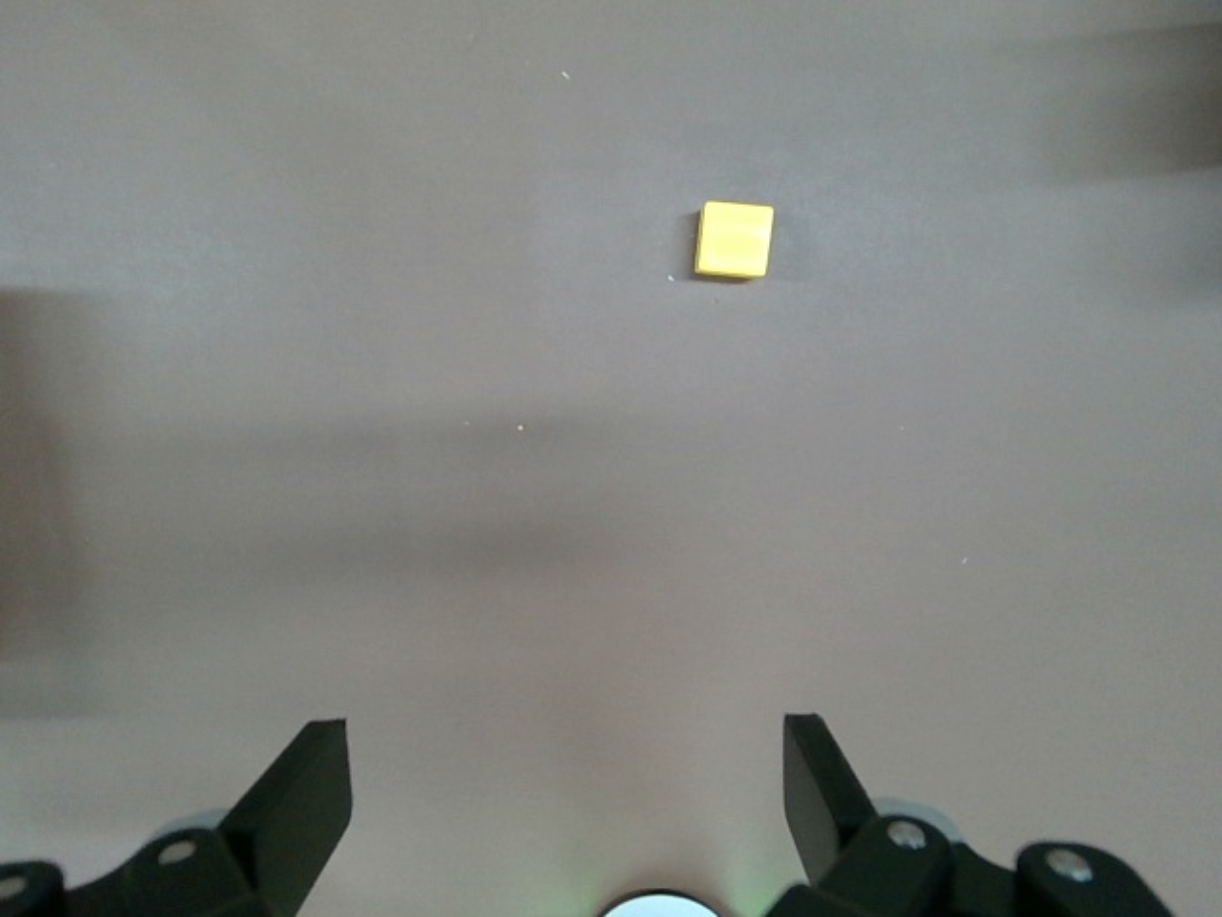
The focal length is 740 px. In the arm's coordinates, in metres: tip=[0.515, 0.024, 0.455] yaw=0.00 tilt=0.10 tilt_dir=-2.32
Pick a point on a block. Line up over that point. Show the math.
Block: at (736, 230)
Spot straight below the gripper: (633, 430)
Error right in the image ≈ 0.078 m
Error up in the image ≈ 0.154 m
Image right, in the arm's axes = (cos(yaw), sin(yaw)) = (cos(0.00), sin(0.00)) = (1.000, 0.000)
Image up, in the arm's axes = (-sin(yaw), cos(yaw)) = (0.000, 1.000)
Move = error right × image right + error up × image up = 0.078 × (1.000, 0.000) + 0.154 × (0.000, 1.000) = (0.078, 0.154) m
New position = tip + move = (0.515, 0.024) + (0.078, 0.154) = (0.593, 0.178) m
Distance to move = √(0.078² + 0.154²) = 0.173 m
Already lined up (within 0.02 m)? 0.173 ≥ 0.02, so no
